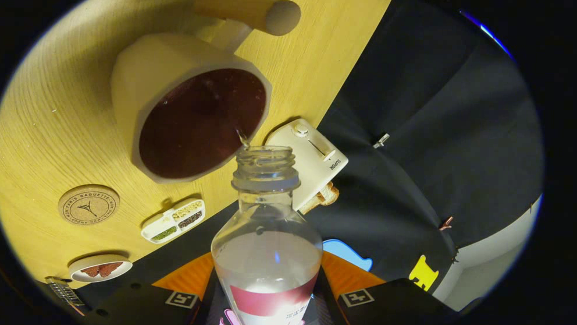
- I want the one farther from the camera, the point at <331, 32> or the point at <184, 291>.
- The point at <331, 32> is deeper.
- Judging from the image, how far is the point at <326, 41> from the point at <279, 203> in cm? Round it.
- roughly 35 cm
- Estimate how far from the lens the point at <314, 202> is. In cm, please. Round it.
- I'd say 42 cm.
